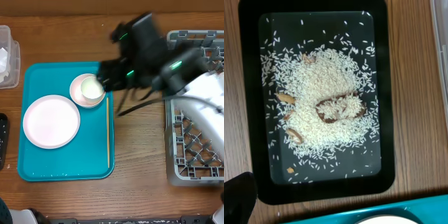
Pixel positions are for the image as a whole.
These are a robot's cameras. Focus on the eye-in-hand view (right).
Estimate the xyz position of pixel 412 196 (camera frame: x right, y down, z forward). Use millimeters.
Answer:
(123, 137, 314)

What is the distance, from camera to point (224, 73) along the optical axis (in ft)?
0.970

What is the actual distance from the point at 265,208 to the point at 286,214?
0.032m

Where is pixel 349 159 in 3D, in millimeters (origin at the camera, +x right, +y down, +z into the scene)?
(21, 73, 307)

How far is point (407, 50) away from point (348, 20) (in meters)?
0.101

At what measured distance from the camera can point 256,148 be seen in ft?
0.979

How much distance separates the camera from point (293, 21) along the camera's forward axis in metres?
0.297

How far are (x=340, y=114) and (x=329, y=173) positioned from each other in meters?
0.091

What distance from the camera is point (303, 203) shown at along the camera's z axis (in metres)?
0.307

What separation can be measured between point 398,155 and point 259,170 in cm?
20.9

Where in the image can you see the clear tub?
(446, 93)

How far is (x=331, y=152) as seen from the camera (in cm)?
30.6

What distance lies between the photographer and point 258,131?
0.299m

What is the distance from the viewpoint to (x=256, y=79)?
297 millimetres

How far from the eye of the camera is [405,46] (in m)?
0.304
